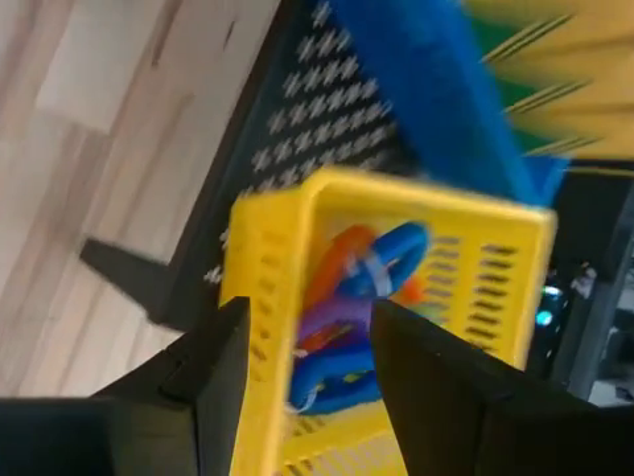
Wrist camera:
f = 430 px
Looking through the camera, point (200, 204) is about 6.1 inches away.
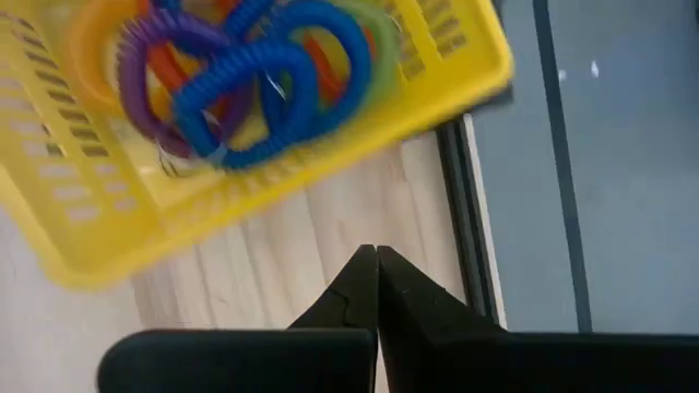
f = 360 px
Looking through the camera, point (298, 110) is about 4.7 inches away.
